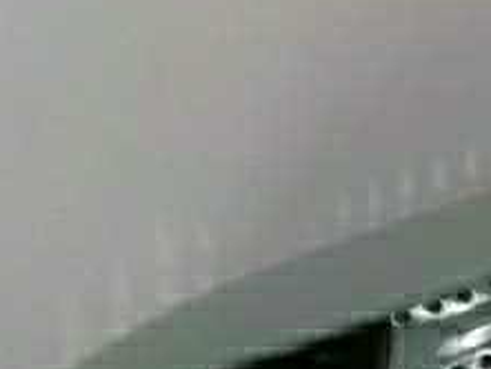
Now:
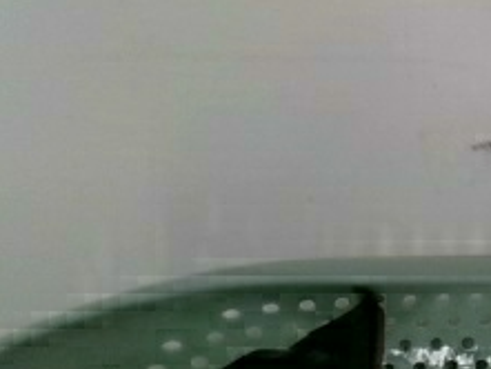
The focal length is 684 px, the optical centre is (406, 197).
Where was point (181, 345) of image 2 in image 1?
out of view
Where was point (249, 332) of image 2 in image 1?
out of view
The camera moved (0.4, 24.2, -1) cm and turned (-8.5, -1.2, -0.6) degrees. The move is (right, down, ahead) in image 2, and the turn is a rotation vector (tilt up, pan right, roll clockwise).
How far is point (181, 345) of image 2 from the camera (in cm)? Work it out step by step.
Same point in image 1: out of view, so can't triangulate
Depth by eye ≈ 19.0 cm
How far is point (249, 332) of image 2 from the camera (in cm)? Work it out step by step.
Same point in image 1: out of view, so can't triangulate
Depth by eye ≈ 18.9 cm
